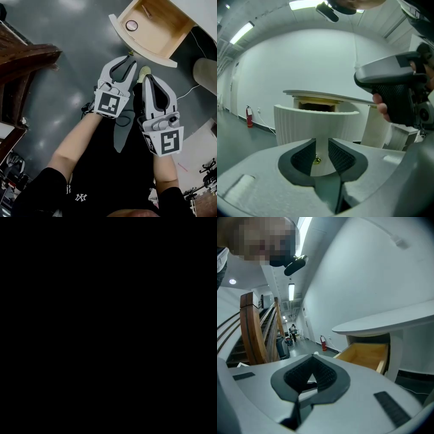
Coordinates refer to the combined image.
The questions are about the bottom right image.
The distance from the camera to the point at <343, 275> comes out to 85 cm.
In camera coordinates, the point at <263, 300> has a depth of 328 cm.
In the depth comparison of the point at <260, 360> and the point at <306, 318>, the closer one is the point at <260, 360>.
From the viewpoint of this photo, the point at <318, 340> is 249 cm away.
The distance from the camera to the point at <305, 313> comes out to 309 cm.
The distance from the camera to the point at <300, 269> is 151 cm.
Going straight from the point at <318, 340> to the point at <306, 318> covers 136 cm.
